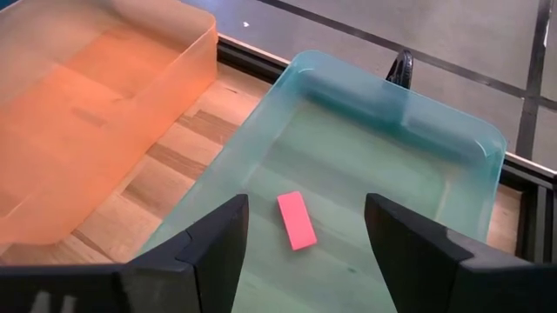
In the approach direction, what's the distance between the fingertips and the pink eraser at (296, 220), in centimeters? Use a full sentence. Measured along the approach axis, the fingertips are short of the pink eraser at (296, 220) by 11.1 centimeters.
